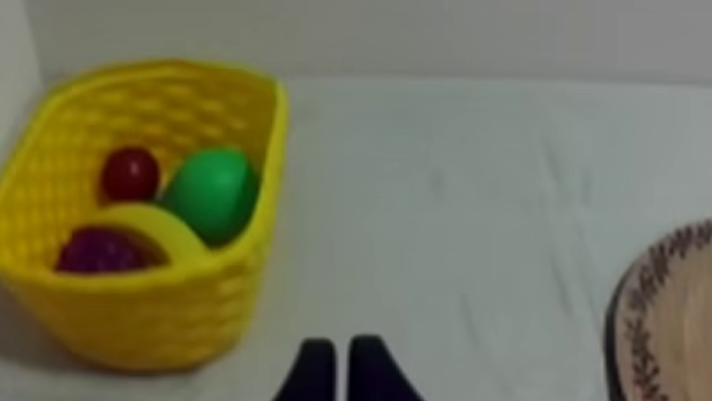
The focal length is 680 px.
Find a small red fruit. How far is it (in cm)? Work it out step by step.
Location: (130, 176)
Opposite edges: (102, 174), (159, 174)
Size in the image = 159 - 102 = 57 px
Physical size: about 4.4 cm
Distance from the camera = focal length * physical size / size in the image = 680 * 4.4 / 57 = 52.5 cm
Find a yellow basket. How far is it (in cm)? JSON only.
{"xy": [155, 319], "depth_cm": 35.8}
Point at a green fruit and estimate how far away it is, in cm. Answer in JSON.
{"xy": [211, 190], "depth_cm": 46.0}
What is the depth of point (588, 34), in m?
0.63
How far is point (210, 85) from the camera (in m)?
0.51
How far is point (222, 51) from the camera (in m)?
0.67
